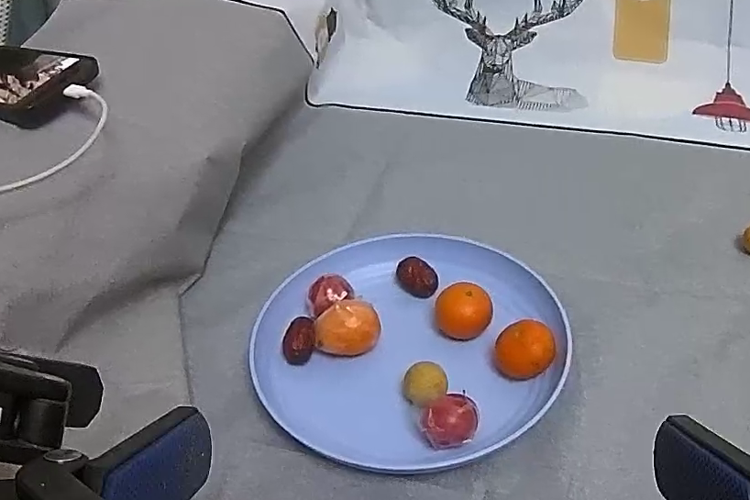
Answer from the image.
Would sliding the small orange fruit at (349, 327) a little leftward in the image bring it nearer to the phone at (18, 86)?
yes
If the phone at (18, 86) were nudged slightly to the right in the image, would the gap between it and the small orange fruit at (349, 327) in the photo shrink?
yes
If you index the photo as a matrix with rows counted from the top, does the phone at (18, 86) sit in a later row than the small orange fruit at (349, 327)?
no
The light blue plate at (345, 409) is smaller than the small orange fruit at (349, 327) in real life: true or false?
false
